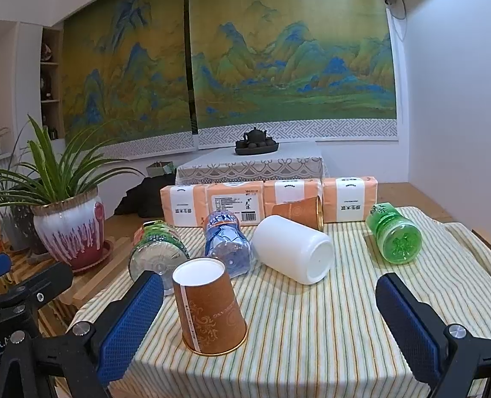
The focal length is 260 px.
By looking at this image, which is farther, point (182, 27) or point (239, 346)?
point (182, 27)

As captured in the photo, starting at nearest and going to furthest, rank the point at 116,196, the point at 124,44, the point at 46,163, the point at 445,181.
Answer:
the point at 46,163, the point at 445,181, the point at 124,44, the point at 116,196

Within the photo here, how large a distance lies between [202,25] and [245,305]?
6.496 ft

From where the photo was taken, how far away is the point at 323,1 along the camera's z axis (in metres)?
1.416

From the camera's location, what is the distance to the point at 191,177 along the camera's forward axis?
4.187ft

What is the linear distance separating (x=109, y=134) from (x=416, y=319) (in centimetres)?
243.3

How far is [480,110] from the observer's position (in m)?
0.733

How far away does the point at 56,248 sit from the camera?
1.299 ft

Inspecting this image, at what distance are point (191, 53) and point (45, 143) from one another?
168.7 centimetres

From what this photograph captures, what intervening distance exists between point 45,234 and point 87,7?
8.658ft

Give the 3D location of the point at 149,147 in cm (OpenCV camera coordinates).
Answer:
(-79.0, -41.5, 201.5)

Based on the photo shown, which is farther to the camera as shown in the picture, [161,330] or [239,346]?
[161,330]

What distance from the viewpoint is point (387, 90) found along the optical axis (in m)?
1.537

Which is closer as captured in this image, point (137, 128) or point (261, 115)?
point (261, 115)

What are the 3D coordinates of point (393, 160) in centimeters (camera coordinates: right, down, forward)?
(106.5, -28.0, 167.5)

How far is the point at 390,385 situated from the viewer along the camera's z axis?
17.2cm

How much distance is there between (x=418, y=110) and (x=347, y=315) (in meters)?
1.663

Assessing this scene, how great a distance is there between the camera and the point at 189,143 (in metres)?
1.941

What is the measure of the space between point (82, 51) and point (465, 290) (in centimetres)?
288.9

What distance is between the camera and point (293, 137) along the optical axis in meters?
1.798

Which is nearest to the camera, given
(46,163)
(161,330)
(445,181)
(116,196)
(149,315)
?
(149,315)

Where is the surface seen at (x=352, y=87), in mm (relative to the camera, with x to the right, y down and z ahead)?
(720, -775, 1591)

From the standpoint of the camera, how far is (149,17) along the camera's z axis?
1664mm
